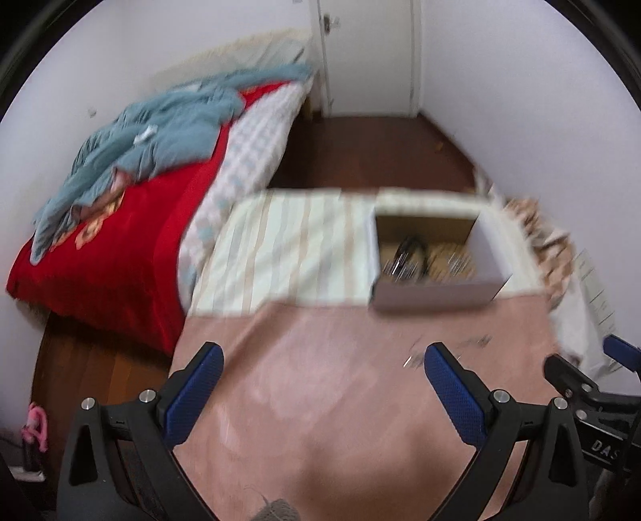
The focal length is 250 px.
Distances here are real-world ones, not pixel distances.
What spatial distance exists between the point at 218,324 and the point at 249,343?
65 mm

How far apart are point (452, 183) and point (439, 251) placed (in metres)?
1.146

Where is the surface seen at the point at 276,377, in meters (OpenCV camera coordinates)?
(-0.055, 0.126, 0.270)

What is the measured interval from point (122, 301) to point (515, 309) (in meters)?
0.746

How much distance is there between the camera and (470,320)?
0.951 feet

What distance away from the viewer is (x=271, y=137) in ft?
2.293

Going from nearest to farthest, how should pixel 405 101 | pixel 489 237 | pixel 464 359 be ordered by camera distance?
pixel 464 359 < pixel 489 237 < pixel 405 101

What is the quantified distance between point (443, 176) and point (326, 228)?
1225mm

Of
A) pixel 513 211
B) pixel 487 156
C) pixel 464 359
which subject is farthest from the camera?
pixel 487 156

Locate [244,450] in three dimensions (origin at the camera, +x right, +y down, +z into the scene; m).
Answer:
(-0.089, 0.205, 0.217)

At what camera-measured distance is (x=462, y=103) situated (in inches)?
44.83

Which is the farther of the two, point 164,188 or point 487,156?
point 487,156

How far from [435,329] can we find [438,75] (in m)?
2.050

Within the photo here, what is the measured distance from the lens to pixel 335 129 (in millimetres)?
1761

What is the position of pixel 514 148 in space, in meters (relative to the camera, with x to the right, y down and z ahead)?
(0.929, -0.600, 0.801)

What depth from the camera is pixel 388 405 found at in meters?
0.241

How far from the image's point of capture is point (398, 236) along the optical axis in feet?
1.182

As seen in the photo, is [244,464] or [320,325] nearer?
[244,464]

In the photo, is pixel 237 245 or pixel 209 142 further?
pixel 209 142

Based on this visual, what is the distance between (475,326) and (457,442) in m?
0.157

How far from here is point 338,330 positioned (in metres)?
0.303

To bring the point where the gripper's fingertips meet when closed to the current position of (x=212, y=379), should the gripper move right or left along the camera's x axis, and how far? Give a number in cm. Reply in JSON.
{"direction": "left", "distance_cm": 4.8}

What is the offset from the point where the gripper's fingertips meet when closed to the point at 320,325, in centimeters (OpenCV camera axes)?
(-0.2, 3.3, 17.9)

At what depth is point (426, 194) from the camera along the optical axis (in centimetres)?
45.0

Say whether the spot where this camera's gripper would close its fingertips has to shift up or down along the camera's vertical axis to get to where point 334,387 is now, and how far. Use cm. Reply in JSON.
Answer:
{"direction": "down", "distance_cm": 9.8}

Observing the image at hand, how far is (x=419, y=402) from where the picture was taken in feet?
0.779

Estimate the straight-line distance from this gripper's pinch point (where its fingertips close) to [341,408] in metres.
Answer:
0.165
